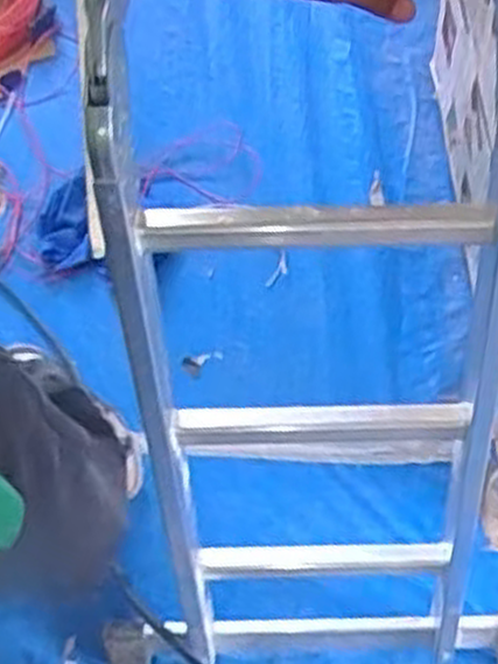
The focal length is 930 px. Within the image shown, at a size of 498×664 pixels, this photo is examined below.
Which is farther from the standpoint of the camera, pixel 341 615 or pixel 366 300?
pixel 366 300

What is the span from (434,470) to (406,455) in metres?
0.049

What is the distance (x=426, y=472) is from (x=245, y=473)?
11.04 inches

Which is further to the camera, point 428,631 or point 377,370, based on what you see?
point 377,370

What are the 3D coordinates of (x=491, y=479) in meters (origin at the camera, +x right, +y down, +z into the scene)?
(0.363, 0.216, 1.416)

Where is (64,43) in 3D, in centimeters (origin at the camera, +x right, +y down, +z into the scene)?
(-38.2, -59.2, 187.0)

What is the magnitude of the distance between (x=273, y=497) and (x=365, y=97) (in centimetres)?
84.0

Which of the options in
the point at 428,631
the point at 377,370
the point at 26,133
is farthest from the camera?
the point at 26,133

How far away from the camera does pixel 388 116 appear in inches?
72.00

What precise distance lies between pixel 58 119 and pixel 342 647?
1086 mm

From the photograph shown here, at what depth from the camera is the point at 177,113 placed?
1.838 metres

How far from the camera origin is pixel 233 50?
1847 mm

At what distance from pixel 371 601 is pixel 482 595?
0.163 m

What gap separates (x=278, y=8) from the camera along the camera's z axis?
5.961 feet

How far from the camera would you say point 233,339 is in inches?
63.95

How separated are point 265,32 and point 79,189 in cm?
50.0

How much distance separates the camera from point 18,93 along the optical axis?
184.2cm

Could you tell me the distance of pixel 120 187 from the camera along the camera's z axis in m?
0.738

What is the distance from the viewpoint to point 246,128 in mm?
1802

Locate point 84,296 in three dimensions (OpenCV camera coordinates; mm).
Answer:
(-288, -66, 1668)

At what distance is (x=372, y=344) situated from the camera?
1.589 metres

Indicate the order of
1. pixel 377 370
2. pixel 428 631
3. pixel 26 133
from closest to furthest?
pixel 428 631 < pixel 377 370 < pixel 26 133

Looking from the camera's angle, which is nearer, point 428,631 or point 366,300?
point 428,631
